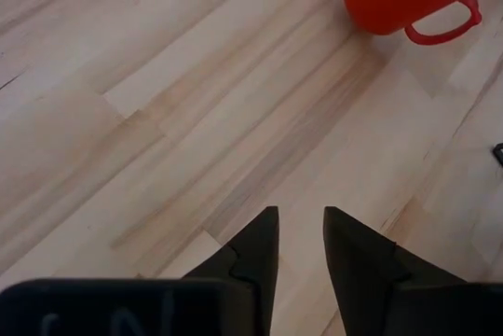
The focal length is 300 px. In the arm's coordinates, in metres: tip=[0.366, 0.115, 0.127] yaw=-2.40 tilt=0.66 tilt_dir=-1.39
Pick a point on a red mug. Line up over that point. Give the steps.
Red mug: at (382, 17)
Going straight down, the gripper lands at: (222, 228)
Gap right in the image ≈ 0.132 m
Gap up in the image ≈ 0.188 m
Image right, in the arm's axes = (cos(yaw), sin(yaw)) = (cos(-2.40), sin(-2.40)) = (-0.737, -0.675)
Image up, in the arm's axes = (-sin(yaw), cos(yaw)) = (0.675, -0.737)
Move = gap right × image right + gap up × image up = 0.132 × (-0.737, -0.675) + 0.188 × (0.675, -0.737) = (0.030, -0.228) m
New position = tip + move = (0.366, 0.115) + (0.030, -0.228) = (0.396, -0.113) m
Length of the move = √(0.030² + (-0.228)²) = 0.230 m
Already lined up (within 0.02 m)? 0.230 ≥ 0.02, so no
